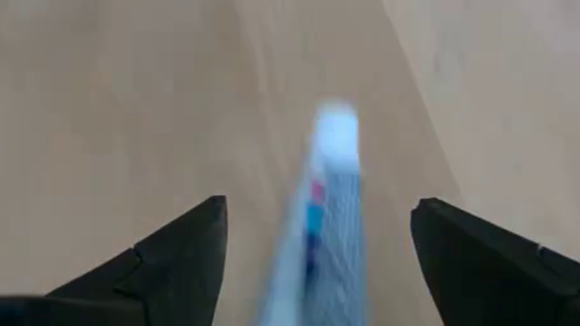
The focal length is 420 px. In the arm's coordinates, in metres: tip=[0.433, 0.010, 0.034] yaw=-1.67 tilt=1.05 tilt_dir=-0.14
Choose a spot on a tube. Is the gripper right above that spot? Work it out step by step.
Tube: pixel (326, 230)
Going straight down, the gripper lands at: (304, 268)
Gap right in the picture ≈ 0.008 m
Gap up in the picture ≈ 0.014 m
Picture right, in the arm's axes = (cos(yaw), sin(yaw)) = (cos(-1.67), sin(-1.67)) = (-0.099, -0.995)
Picture up, in the arm's axes = (-sin(yaw), cos(yaw)) = (0.995, -0.099)
Move = gap right × picture right + gap up × picture up = 0.008 × (-0.099, -0.995) + 0.014 × (0.995, -0.099) = (0.013, -0.009) m
Goal = tip + move = (0.433, 0.010) + (0.013, -0.009) = (0.446, 0.001) m
Length of the move = √(0.013² + (-0.009)²) = 0.016 m
Lined up (within 0.02 m)? 0.016 < 0.02, so yes
